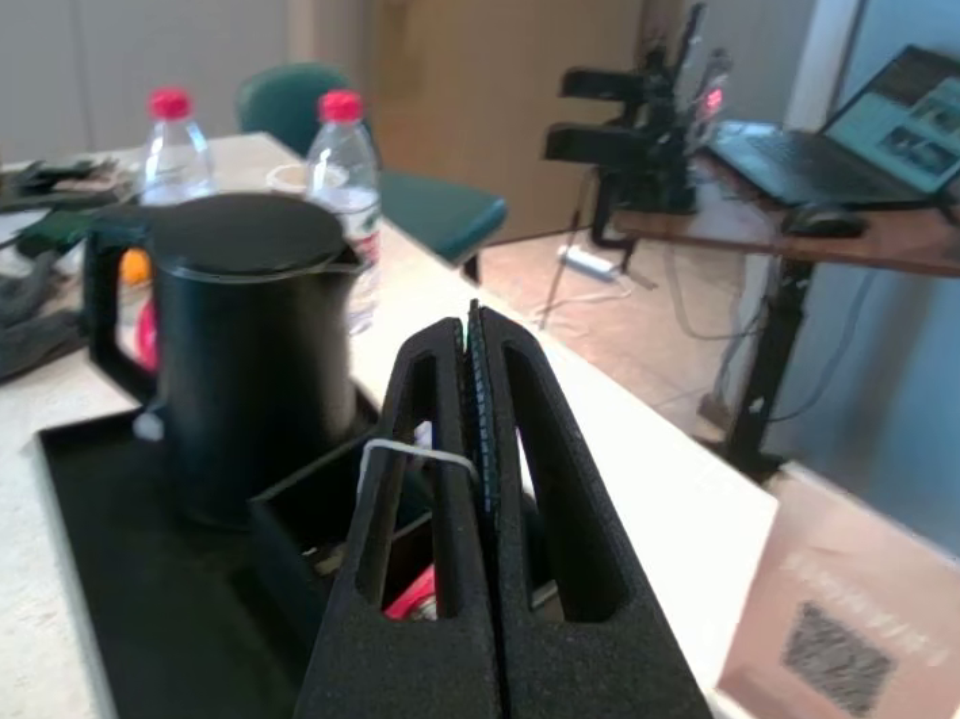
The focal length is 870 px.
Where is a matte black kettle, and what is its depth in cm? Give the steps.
Pixel: (251, 396)
Edges: (222, 195), (222, 526)
Size in pixels = 526 - 195 = 331 px
True size ≈ 21.4 cm
Depth = focal length · true size / size in pixels = 870 · 21.4 / 331 = 56.2 cm
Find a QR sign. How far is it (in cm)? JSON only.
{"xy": [834, 660], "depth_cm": 39.4}
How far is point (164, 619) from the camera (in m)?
0.504
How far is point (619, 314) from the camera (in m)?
2.448
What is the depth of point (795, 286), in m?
1.301
